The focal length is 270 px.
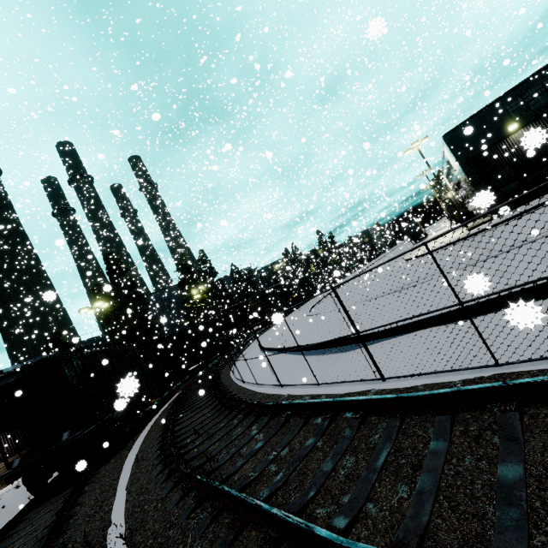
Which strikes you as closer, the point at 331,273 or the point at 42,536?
the point at 42,536

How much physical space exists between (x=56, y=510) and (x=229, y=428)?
5806 mm

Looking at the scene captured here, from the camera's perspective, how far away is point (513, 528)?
6.43ft

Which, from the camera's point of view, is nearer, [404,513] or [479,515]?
[479,515]

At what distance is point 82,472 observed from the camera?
10836 millimetres

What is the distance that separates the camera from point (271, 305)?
3916cm

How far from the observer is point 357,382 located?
19.8ft

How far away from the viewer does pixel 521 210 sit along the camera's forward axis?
18.4 m

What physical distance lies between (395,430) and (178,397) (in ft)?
47.2

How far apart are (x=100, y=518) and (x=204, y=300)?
123 feet

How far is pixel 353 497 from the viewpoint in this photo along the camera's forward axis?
2.94 m

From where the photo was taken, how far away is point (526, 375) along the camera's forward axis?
350 cm

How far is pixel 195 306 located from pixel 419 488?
41.1 metres

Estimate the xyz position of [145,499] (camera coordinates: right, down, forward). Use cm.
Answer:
(-264, 465, 565)

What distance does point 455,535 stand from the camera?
2.12m

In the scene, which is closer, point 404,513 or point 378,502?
point 404,513

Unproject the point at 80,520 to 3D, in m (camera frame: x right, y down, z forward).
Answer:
(-4.45, 5.65, 6.29)

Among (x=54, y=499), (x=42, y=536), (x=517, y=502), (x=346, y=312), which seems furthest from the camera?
(x=54, y=499)

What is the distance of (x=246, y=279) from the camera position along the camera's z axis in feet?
194

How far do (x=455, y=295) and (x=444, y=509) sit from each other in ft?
8.90

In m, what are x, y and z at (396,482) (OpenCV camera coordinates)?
(1.28, 2.19, 2.87)

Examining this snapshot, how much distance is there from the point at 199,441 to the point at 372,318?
7.07 meters

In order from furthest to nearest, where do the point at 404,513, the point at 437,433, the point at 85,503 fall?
the point at 85,503 → the point at 437,433 → the point at 404,513
